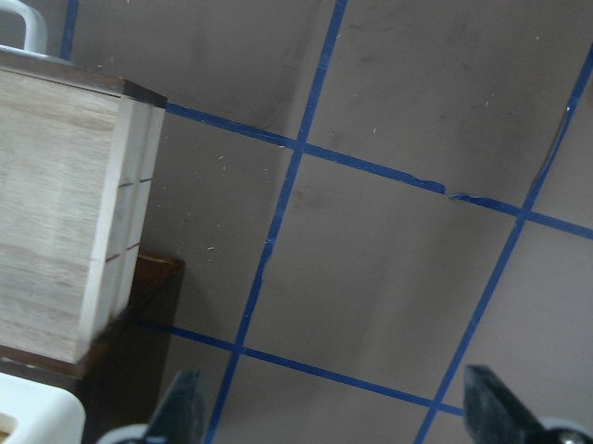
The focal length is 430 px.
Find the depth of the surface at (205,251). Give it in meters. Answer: I'd estimate 0.462 meters.
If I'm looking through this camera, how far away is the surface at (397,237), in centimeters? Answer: Depth: 44.8 centimeters.
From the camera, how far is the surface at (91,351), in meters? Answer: The camera is 0.287 meters from the surface at (91,351).
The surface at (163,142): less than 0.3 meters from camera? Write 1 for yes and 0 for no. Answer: 0
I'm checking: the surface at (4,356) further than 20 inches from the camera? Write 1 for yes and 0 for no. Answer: 0
